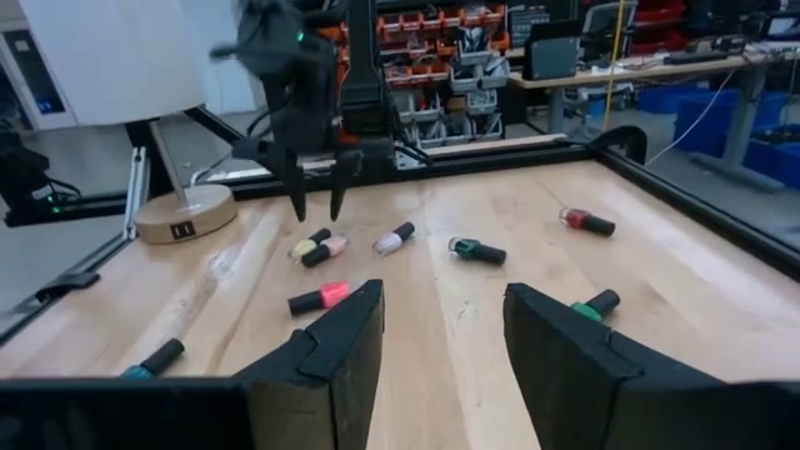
From the tips of the fingers, how far is it to the dark cap @ (304, 304) (cm)? No need to be exact. Answer: 29
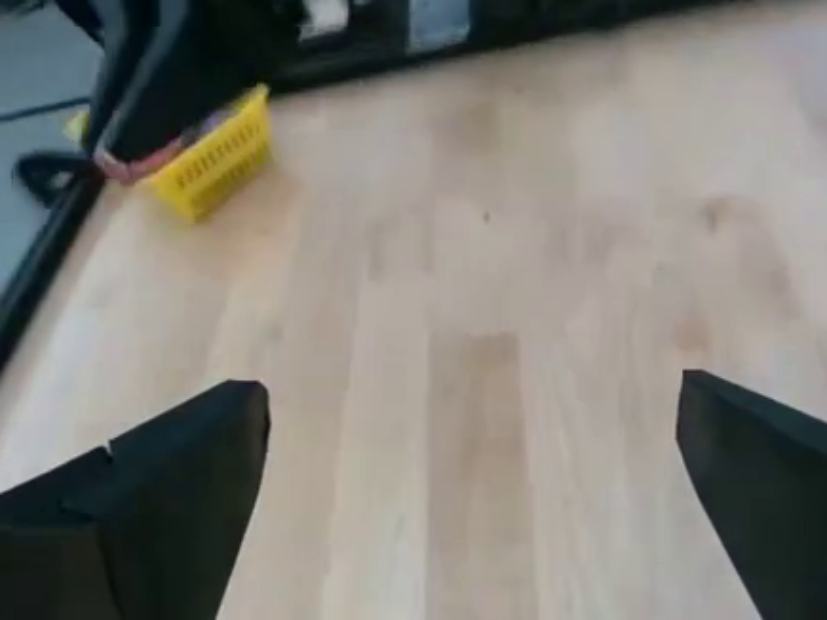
From the tips of the fingers, how far is it to the yellow bin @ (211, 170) (cm)? No need to be exact. Answer: 39
